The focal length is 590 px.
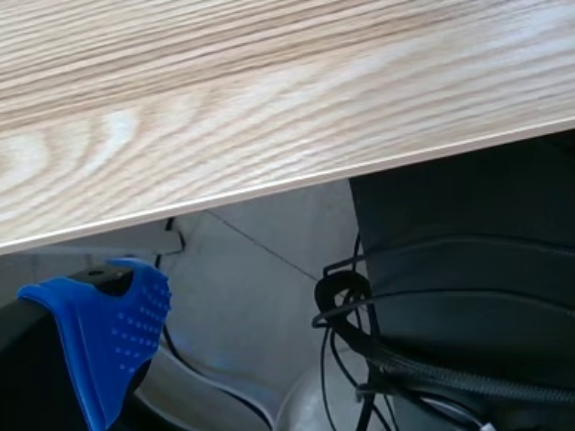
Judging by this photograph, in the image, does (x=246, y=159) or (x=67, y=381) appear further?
(x=246, y=159)

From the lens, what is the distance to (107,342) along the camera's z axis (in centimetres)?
10.0

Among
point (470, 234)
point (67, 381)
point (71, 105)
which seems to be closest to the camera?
point (67, 381)

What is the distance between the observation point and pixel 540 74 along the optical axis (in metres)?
0.164

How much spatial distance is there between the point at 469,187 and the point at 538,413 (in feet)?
0.505

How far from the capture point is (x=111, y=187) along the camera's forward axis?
0.191m

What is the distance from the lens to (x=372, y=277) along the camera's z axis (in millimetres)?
391

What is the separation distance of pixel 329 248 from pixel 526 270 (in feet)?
1.662

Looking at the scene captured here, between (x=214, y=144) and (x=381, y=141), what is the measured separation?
5.1 cm

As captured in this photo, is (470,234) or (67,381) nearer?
(67,381)

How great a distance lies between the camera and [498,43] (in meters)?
0.167

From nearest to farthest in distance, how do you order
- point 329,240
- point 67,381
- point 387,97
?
point 67,381, point 387,97, point 329,240

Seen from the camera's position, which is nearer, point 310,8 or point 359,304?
point 310,8

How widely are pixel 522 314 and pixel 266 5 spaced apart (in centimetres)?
27.6

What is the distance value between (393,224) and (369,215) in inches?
0.67

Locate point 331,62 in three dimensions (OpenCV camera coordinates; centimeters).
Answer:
(1.3, -4.6, 17.8)

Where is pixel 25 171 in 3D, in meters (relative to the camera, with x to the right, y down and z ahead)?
(-0.083, -0.014, 0.198)

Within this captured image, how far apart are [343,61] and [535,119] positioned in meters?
0.059

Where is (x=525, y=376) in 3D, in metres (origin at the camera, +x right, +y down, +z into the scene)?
(0.157, 0.107, 0.365)

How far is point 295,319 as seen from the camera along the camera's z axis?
871mm

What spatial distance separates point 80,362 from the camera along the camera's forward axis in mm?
94

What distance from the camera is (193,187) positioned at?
185mm

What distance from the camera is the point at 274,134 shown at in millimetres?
180
